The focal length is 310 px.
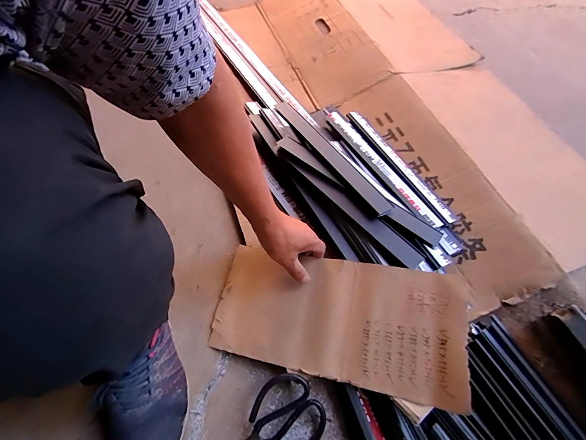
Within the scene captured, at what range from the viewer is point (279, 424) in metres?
0.471

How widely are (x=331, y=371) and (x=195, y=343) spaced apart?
23.2cm

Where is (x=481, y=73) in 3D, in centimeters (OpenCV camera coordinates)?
(51.1, -39.7, 83.3)

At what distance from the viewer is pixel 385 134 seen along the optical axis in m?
0.728

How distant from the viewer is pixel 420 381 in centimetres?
43.9

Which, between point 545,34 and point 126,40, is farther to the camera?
point 545,34

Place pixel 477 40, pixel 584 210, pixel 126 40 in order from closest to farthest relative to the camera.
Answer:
pixel 126 40, pixel 584 210, pixel 477 40

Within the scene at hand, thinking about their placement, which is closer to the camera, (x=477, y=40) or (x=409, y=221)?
(x=409, y=221)

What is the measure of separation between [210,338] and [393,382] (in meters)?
0.299

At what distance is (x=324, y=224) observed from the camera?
0.581 m

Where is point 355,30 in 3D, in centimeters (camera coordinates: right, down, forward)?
(17.9, -54.0, 87.6)

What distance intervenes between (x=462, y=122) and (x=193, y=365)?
73.9 cm

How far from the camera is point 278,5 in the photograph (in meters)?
1.003

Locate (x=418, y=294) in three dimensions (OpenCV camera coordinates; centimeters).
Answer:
(19.6, 11.6, 48.0)

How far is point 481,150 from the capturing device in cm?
65.9

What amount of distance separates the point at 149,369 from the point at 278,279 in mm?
237

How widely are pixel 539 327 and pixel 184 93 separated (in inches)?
25.11

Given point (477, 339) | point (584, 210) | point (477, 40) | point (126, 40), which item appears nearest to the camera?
point (126, 40)

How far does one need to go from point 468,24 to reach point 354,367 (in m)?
1.132

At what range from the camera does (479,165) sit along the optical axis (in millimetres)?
658

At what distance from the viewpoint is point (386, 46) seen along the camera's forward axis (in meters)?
0.925

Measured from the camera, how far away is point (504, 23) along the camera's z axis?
103.5 centimetres

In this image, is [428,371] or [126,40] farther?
[428,371]
